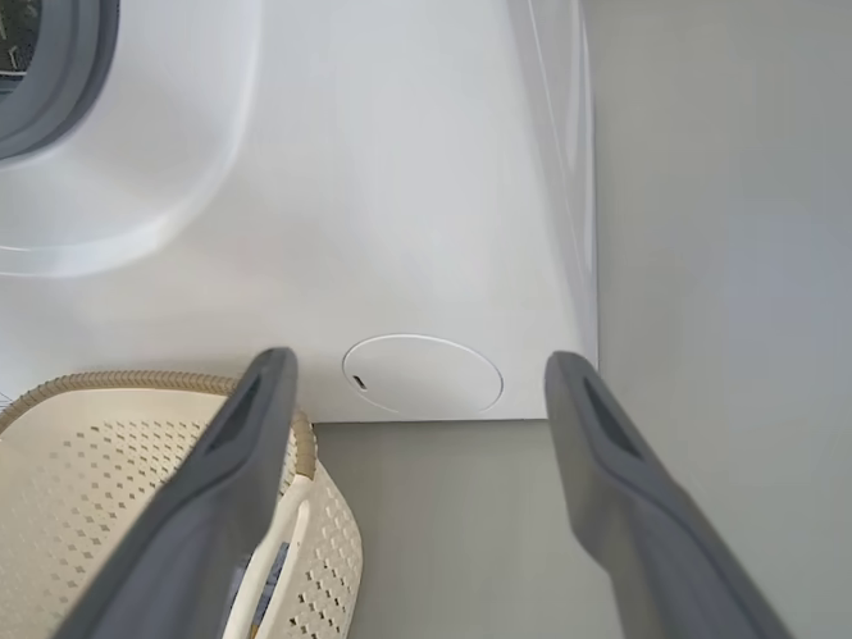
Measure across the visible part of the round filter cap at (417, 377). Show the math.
Actual size ≈ 10.5 cm
Edge pixels: (345, 377), (501, 377)
Apparent size = 501 - 345 = 156 px
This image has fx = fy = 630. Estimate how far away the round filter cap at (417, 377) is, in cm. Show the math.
Distance from the camera = focal length · actual size / apparent size = 630 · 10.5 / 156 = 42.4 cm
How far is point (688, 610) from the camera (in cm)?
6.1
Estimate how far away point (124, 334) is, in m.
0.43
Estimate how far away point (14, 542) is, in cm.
44.7
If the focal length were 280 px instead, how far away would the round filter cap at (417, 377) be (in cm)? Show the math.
Distance from the camera = focal length · actual size / apparent size = 280 · 10.5 / 156 = 18.8 cm
